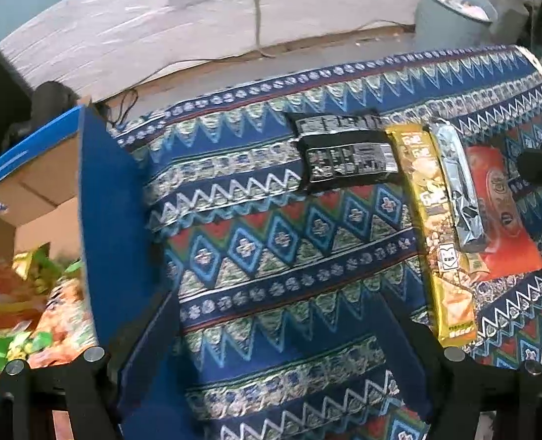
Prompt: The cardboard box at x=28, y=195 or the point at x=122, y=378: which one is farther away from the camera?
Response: cardboard box at x=28, y=195

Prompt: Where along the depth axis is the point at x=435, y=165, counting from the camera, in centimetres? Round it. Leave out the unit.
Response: 26

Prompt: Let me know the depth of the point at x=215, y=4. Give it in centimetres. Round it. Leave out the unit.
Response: 65

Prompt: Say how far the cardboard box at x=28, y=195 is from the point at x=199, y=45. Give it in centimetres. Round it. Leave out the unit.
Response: 70

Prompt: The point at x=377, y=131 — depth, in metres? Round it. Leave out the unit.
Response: 0.28

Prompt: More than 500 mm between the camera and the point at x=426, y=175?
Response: no

